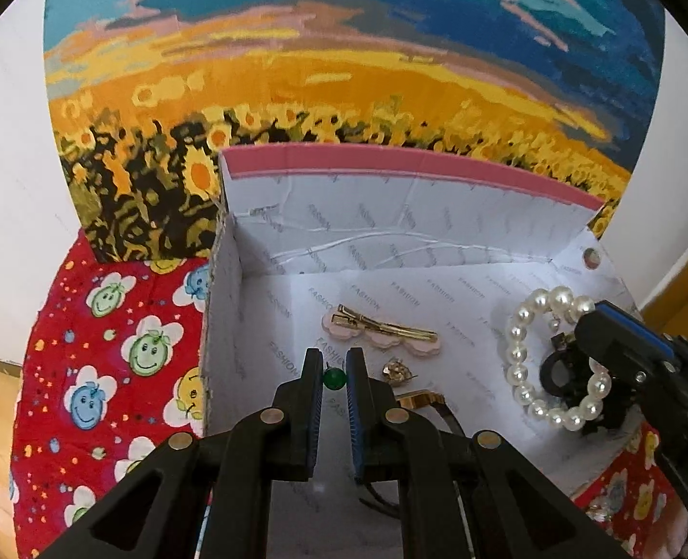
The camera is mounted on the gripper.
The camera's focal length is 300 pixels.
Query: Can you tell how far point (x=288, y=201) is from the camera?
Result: Approximately 0.144 m
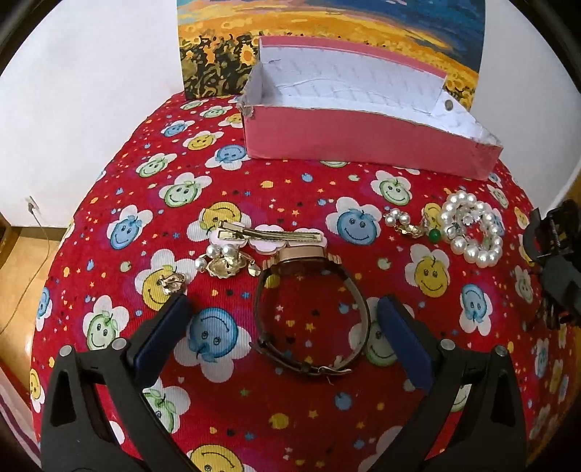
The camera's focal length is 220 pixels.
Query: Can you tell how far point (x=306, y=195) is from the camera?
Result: Approximately 0.155 m
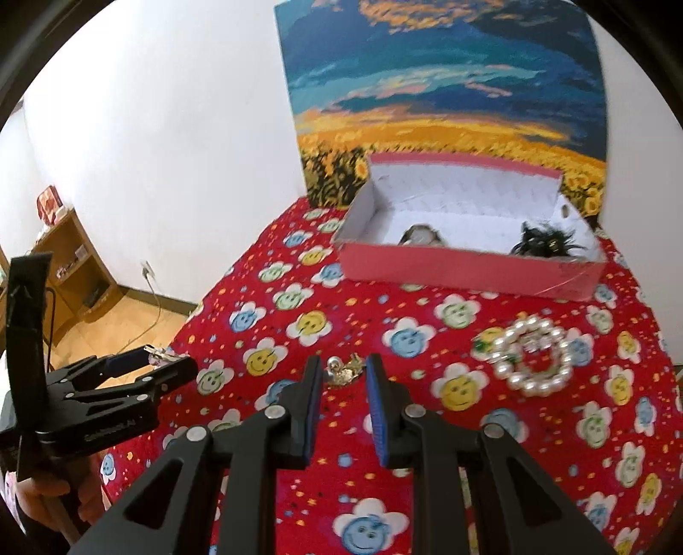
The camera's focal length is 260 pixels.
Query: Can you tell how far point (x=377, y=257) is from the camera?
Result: Approximately 0.238 m
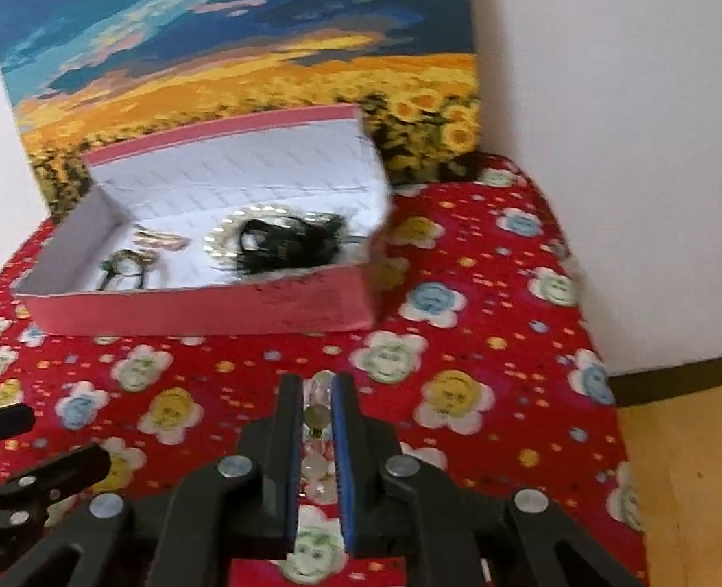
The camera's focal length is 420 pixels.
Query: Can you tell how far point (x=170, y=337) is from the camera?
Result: Approximately 0.269 m
